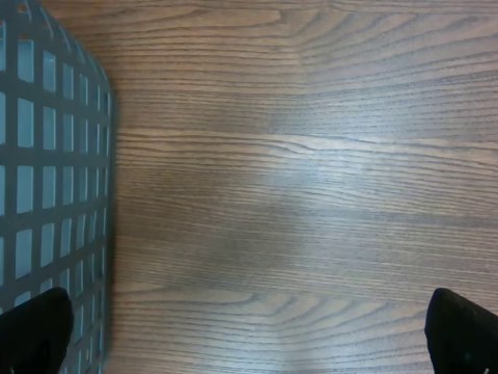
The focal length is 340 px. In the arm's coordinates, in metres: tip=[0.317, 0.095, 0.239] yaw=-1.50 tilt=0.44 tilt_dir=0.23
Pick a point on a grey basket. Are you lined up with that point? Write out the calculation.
Grey basket: pixel (11, 100)
Going straight down, the gripper lands at: (260, 216)
Error right in the image ≈ -0.139 m
Error up in the image ≈ 0.081 m
Image right, in the arm's axes = (cos(yaw), sin(yaw)) = (cos(-1.50), sin(-1.50)) = (0.071, -0.997)
Image up, in the arm's axes = (-sin(yaw), cos(yaw)) = (0.997, 0.071)
Move = error right * image right + error up * image up = -0.139 * (0.071, -0.997) + 0.081 * (0.997, 0.071) = (0.071, 0.144) m
Goal = tip + move = (0.317, 0.095) + (0.071, 0.144) = (0.388, 0.239) m
Length of the move = sqrt(0.071^2 + 0.144^2) = 0.161 m
Lined up (within 0.02 m)? 0.161 >= 0.02, so no
